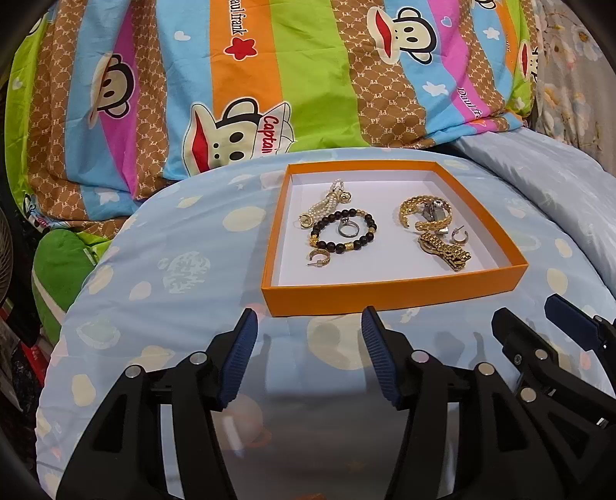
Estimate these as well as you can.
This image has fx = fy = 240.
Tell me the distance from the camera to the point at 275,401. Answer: 11.6cm
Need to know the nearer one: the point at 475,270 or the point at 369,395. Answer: the point at 369,395
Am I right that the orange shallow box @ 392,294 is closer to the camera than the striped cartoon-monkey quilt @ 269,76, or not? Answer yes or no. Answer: yes
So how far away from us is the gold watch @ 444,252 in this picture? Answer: 18.3cm
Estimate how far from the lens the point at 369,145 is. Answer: 39.6cm
